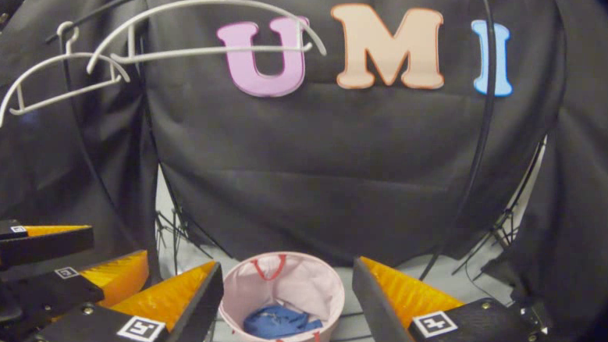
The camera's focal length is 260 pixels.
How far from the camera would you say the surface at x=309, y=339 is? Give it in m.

0.470 m

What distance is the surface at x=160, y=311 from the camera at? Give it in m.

0.079 m

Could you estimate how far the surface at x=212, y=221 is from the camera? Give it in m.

1.108 m

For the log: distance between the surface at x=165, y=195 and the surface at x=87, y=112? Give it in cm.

62.3 cm

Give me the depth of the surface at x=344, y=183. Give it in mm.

879 mm

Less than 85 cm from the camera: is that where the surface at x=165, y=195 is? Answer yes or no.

No

